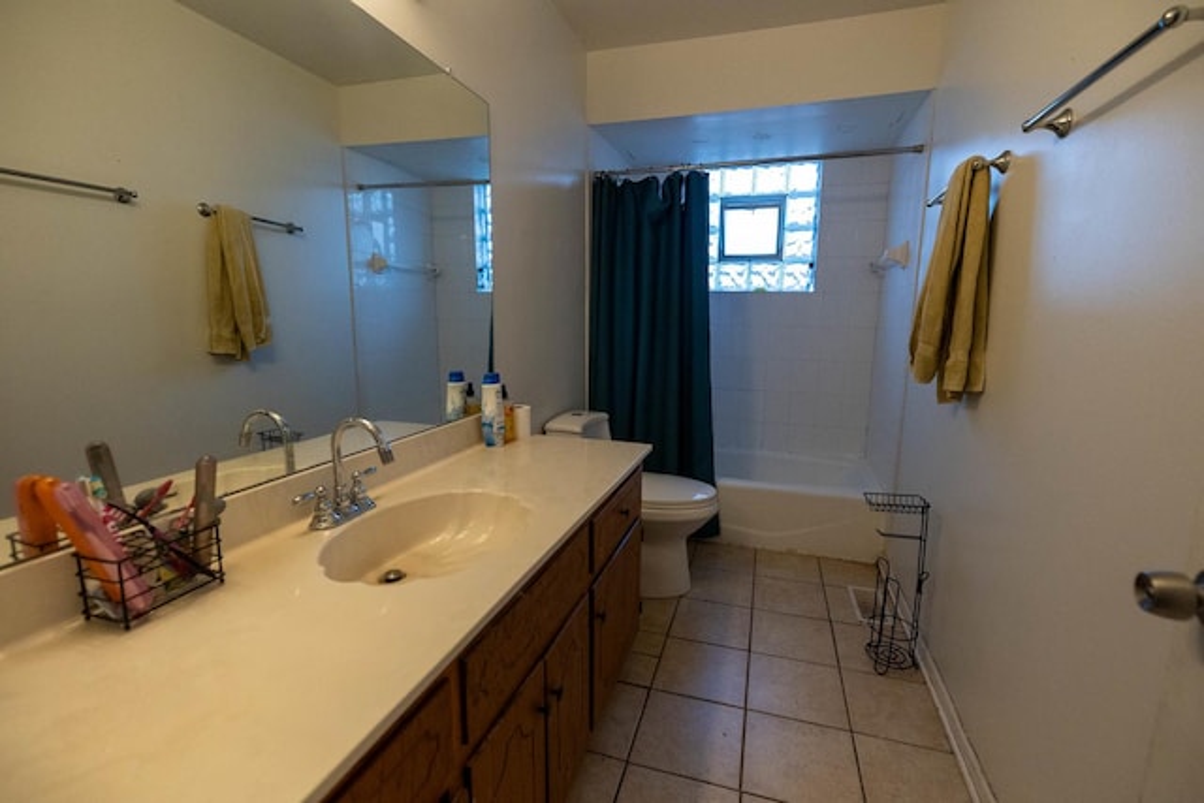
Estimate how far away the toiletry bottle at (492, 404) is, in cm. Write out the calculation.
Opposite edges: (492, 371), (493, 446)
True size: about 24.6 cm
Apparent size = sqrt((493 - 492)^2 + (446 - 371)^2) = 75 px
Focal length: about 530 px
Distance = focal length * true size / apparent size = 530 * 24.6 / 75 = 173.8 cm
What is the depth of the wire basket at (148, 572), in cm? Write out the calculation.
Opposite edges: (78, 596), (220, 525)
True size: about 23.7 cm
Apparent size = sqrt((220 - 78)^2 + (596 - 525)^2) = 159 px
Distance = focal length * true size / apparent size = 530 * 23.7 / 159 = 79.0 cm
